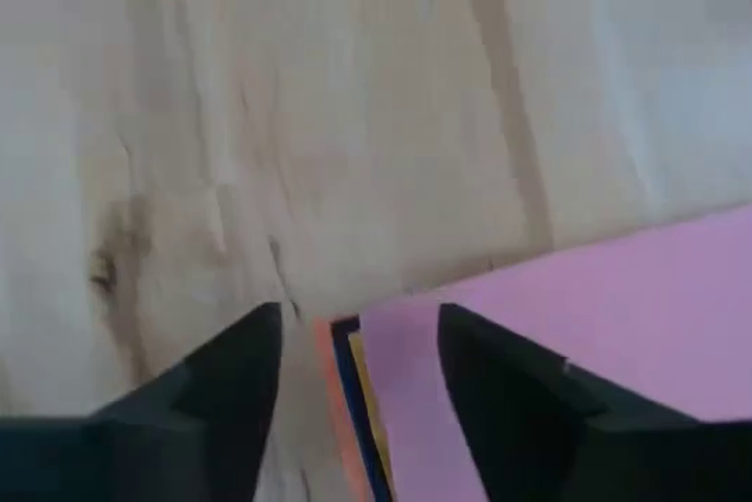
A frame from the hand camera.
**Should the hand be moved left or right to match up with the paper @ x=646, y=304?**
right

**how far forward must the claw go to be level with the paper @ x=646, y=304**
1.3 in

